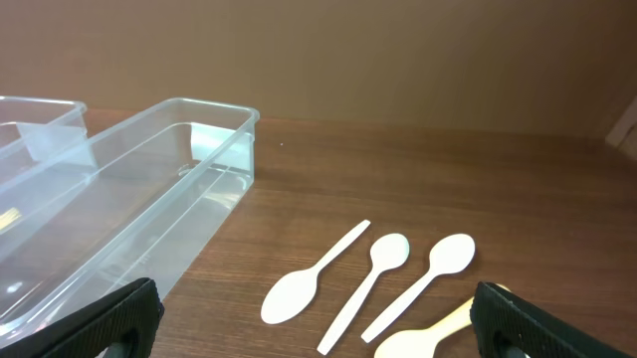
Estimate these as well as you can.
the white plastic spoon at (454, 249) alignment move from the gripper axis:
right by 14.6 centimetres; down by 14.0 centimetres
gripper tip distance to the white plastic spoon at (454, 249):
29.0 centimetres
